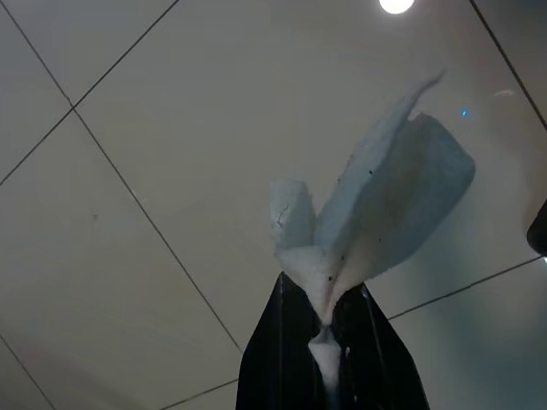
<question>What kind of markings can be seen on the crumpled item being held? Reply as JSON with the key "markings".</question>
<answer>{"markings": "small dark specks"}</answer>
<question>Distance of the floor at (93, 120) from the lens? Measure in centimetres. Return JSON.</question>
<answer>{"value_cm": 81.6}</answer>
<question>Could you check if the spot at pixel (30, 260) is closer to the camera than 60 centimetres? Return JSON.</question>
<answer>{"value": false}</answer>
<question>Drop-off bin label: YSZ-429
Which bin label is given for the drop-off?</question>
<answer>The drop-off bin label is YSZ-429.</answer>
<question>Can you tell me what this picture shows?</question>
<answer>A gripper is pinching a crumpled, tissue-like white piece above a shiny tiled floor.</answer>
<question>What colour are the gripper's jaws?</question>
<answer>Black</answer>
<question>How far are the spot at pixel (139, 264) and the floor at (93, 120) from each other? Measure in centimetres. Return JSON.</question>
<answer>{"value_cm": 29.3}</answer>
